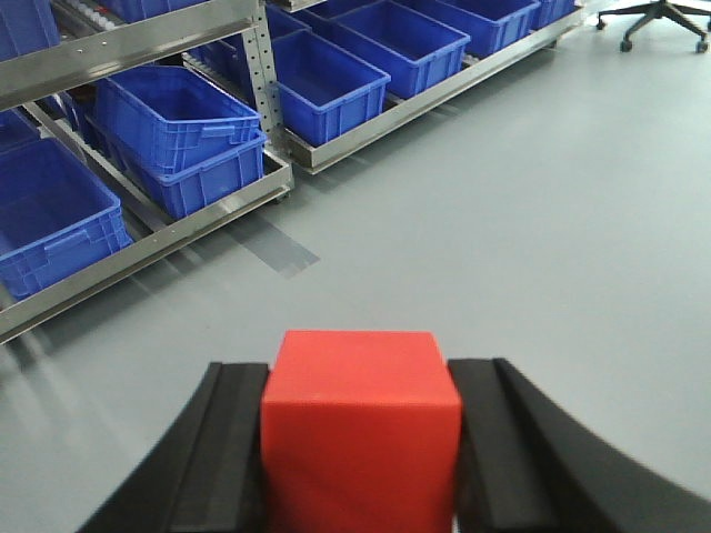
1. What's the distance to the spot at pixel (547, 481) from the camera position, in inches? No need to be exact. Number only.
3
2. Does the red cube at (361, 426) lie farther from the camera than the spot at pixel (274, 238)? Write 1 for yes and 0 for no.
0
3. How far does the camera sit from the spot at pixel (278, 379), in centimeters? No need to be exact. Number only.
10
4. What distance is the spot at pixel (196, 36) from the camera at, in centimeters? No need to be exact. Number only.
141
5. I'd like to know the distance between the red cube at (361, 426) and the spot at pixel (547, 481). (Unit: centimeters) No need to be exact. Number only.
3
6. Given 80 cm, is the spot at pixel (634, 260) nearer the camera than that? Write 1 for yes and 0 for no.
0
